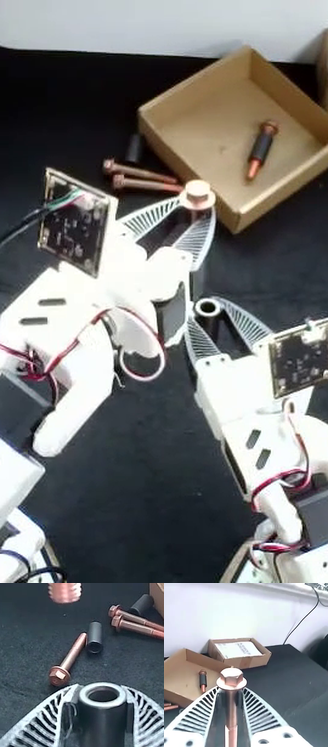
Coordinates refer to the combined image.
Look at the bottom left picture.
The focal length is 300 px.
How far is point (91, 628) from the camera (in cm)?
32.8
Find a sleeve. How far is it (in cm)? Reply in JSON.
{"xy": [102, 738], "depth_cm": 12.0}
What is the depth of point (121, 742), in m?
0.126
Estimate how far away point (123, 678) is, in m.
0.295
